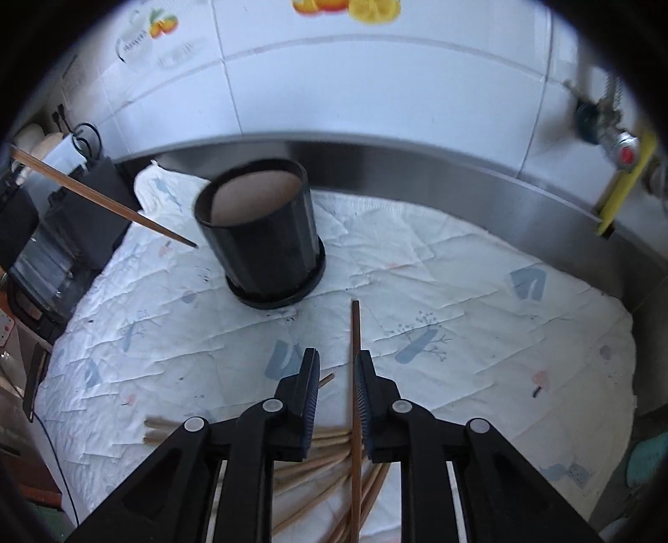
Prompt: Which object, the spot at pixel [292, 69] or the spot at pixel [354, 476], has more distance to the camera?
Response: That's the spot at pixel [292, 69].

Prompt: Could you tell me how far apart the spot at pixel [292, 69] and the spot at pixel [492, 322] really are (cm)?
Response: The distance is about 32.8 cm.

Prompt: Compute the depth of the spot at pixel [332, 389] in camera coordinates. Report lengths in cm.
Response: The camera is 20.2 cm from the spot at pixel [332, 389].

